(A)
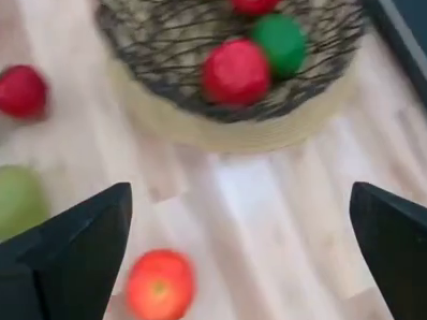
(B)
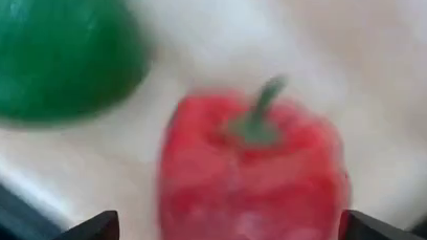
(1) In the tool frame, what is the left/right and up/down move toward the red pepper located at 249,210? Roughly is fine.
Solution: right by 5 millimetres / up by 6 millimetres
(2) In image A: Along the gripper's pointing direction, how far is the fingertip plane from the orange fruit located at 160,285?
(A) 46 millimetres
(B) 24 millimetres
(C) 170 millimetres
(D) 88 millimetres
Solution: (C)
